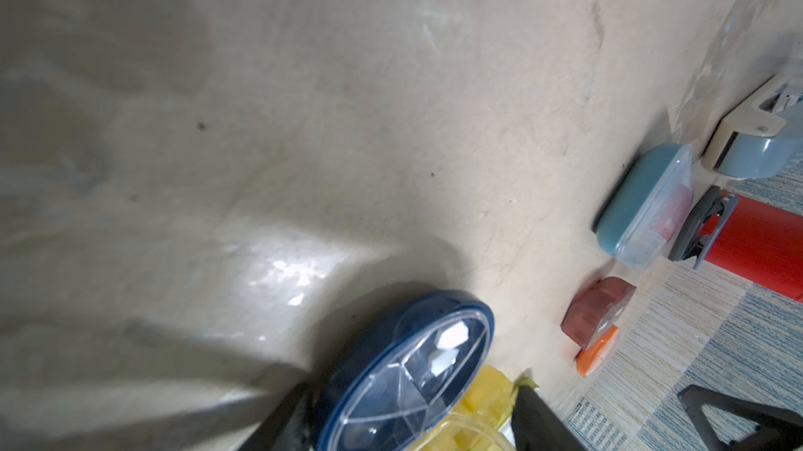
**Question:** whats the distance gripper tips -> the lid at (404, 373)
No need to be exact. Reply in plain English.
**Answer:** The lid at (404, 373) is 1 centimetre away.

